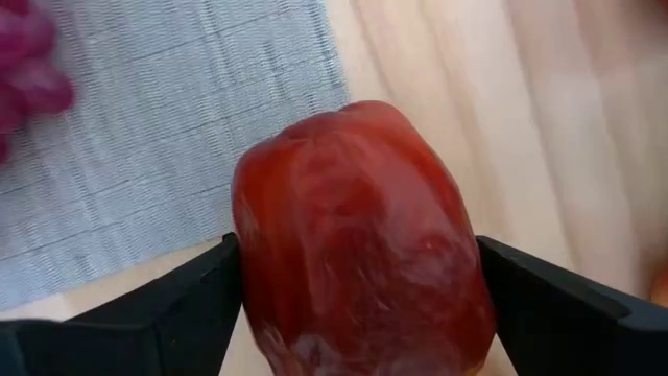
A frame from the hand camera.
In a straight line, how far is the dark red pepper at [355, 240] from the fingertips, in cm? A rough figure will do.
3 cm
